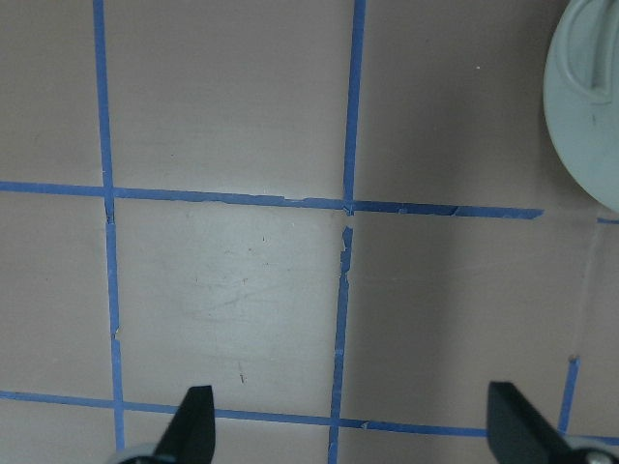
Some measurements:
Guess how far the spot at pixel column 158, row 47 is from the lens. 411 millimeters
Which is farther away in this picture, the spot at pixel column 278, row 42 or the spot at pixel column 213, row 360? the spot at pixel column 213, row 360
Depth to the spot at pixel column 258, row 329, please. 479 millimeters
